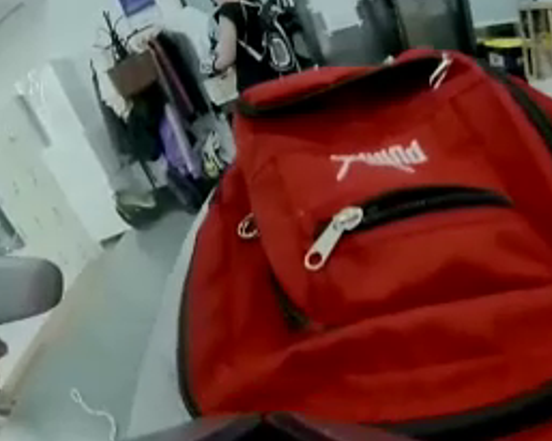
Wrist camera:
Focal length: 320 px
| the spot at 516,24 behind the spot at 24,373 (depth) | 39.2 in. |
| the backpack at 447,267 depth (from camera) | 6.3 in. |
| which nearer the spot at 364,259 vs the spot at 404,401 | The spot at 404,401. |
| closer: the spot at 160,168 or the spot at 327,308 | The spot at 327,308. |
